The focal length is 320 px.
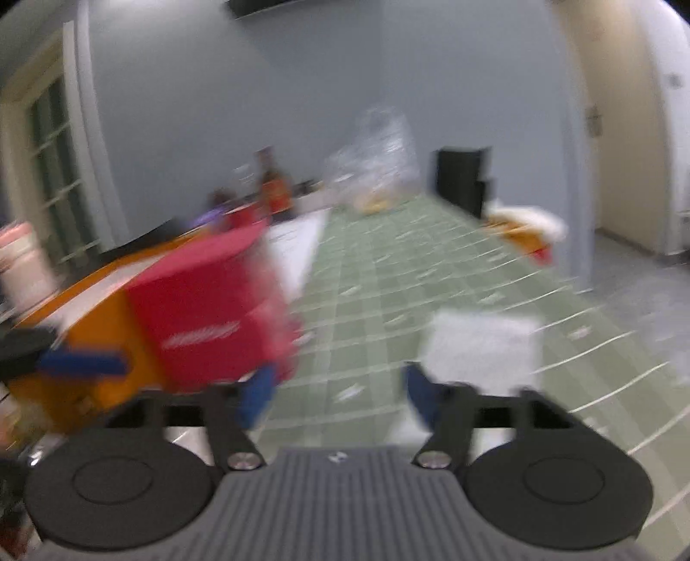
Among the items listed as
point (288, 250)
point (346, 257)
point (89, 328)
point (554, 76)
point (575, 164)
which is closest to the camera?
point (89, 328)

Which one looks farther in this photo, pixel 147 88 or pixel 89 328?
pixel 147 88

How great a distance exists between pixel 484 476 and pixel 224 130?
129.0 cm

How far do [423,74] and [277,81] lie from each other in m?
0.54

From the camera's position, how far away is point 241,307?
0.803 ft

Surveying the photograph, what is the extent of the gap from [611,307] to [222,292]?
1.79 metres

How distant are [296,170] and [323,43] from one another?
51.7 cm

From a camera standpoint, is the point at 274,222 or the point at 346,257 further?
the point at 274,222

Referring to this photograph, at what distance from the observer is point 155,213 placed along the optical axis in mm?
1189

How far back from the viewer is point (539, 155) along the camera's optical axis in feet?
3.55

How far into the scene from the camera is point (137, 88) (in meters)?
0.96

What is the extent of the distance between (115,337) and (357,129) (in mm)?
1086

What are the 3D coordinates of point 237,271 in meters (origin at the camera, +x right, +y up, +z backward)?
(-0.076, 0.015, -0.234)

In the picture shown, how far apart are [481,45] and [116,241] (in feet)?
5.88

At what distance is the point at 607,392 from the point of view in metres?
0.15

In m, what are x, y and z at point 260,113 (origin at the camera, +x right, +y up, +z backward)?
(-0.292, 0.660, -1.044)

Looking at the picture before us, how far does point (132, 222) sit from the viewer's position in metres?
1.21

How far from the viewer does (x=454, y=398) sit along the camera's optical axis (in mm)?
82

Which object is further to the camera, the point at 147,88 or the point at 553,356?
the point at 147,88

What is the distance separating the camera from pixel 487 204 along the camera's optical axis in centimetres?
68.0

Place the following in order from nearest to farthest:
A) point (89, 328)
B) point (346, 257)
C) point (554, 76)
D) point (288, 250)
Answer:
point (89, 328), point (346, 257), point (288, 250), point (554, 76)

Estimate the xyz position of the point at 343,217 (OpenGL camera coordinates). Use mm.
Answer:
(11, 194, -834)

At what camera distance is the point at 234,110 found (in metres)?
1.03
